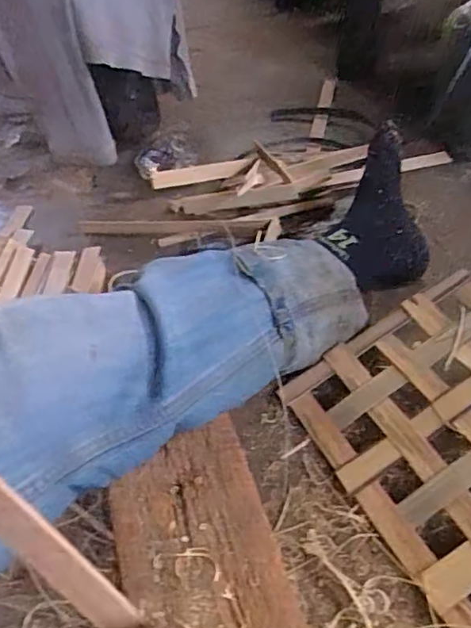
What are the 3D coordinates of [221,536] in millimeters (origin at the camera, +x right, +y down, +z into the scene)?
(-10, 164, 408)

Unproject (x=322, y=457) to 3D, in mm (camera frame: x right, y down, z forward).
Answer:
(78, 130, 496)

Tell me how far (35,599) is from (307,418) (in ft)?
0.884

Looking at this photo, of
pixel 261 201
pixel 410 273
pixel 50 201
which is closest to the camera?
pixel 410 273

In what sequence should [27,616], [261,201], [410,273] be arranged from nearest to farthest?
[27,616] → [410,273] → [261,201]

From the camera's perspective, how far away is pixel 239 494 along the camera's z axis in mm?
430

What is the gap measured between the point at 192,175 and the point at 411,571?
616 mm

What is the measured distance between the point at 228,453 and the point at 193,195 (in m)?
0.470

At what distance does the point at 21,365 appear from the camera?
37.0 centimetres

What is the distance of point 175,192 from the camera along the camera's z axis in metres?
0.839

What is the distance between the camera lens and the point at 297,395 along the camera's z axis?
1.771 feet

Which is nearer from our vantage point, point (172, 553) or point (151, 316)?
point (172, 553)

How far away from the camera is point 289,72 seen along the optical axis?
1.136 meters

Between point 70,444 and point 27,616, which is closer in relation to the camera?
point 70,444

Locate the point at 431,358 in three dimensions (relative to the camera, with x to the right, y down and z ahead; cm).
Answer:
(18.3, 4.1, 51.1)

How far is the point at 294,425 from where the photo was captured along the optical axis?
1.710 ft

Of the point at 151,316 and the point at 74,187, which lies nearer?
the point at 151,316

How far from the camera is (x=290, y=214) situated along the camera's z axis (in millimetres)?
774

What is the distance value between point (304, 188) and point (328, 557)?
50.8cm

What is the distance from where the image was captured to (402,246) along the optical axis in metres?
0.628

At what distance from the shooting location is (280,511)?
0.466m

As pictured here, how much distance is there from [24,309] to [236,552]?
0.228m

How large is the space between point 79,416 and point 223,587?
0.504 feet
